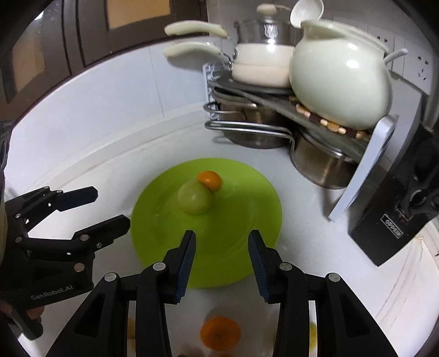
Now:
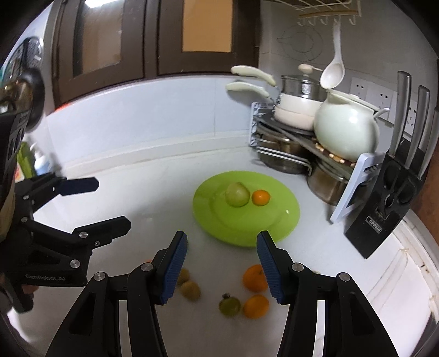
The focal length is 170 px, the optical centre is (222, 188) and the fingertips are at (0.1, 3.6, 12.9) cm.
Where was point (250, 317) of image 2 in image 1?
out of view
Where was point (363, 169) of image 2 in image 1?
[383, 144]
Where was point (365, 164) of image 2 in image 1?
[386, 138]
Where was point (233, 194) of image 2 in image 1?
[188, 202]
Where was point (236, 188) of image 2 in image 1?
[190, 193]
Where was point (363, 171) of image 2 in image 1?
[382, 147]
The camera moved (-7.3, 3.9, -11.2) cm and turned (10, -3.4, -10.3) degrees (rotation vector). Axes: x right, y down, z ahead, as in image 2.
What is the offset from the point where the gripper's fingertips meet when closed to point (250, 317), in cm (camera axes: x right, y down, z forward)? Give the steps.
Same point in image 1: out of view, so can't triangulate
Depth ≈ 16.7 cm
Right of the camera ≈ 3.6 cm
Down from the camera ≈ 16.3 cm
Offset = (right, down, depth) − fingertips = (3.6, 16.3, 16.7) − (0.1, 3.6, 12.9) = (3.5, 12.7, 3.8) cm
Between the fingers? no
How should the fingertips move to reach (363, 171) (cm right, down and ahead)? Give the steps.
Same point in image 1: (382, 147)
Lens distortion: too large to triangulate
Depth ≈ 21.8 cm
Right of the camera ≈ 24.6 cm
Down from the camera ≈ -3.0 cm
Offset = (right, down, depth) − fingertips = (24.6, -3.0, 21.8) − (0.1, 3.6, 12.9) = (24.5, -6.6, 8.9) cm
Between the fingers? no
